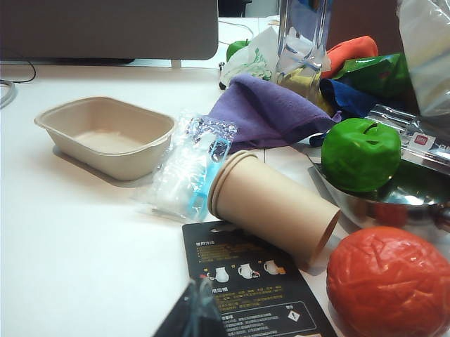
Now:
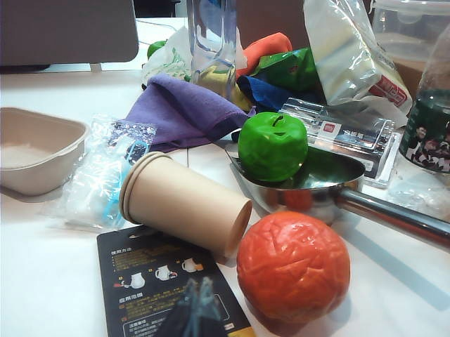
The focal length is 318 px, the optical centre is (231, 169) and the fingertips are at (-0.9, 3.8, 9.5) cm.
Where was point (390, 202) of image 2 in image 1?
out of view
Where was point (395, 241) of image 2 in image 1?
out of view
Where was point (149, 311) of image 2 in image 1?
[235, 307]
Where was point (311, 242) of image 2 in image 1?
[419, 263]
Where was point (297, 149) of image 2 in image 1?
[389, 161]
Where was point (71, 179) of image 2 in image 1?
[161, 169]
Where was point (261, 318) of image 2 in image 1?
[345, 330]
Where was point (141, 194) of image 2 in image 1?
[230, 190]
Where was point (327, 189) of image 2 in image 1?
[425, 207]
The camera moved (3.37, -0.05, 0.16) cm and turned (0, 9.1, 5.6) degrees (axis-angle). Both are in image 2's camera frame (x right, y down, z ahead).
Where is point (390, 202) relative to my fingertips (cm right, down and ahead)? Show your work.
Same point in image 1: out of view, so can't triangulate
Depth by eye ≈ 24.5 cm
Right of the camera = (x - centre x) · depth / focal length = (390 - 231) · 24.5 / 318 = 12.2 cm
Down from the camera = (y - centre y) · depth / focal length = (202 - 169) · 24.5 / 318 = 2.5 cm
From the fingertips = (right, down, depth) - fingertips = (12.2, 2.5, 24.5) - (-0.9, 3.8, 9.5) = (13.1, -1.3, 15.0) cm
If I closed now, would that point be between the fingertips? no
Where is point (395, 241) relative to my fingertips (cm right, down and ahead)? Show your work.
Same point in image 1: out of view, so can't triangulate
Depth by eye ≈ 30.0 cm
Right of the camera = (x - centre x) · depth / focal length = (395 - 231) · 30.0 / 318 = 15.5 cm
Down from the camera = (y - centre y) · depth / focal length = (241 - 169) · 30.0 / 318 = 6.8 cm
From the fingertips = (right, down, depth) - fingertips = (15.5, 6.8, 30.0) - (-0.9, 3.8, 9.5) = (16.4, 3.0, 20.5) cm
If I closed now, would that point be between the fingertips? no
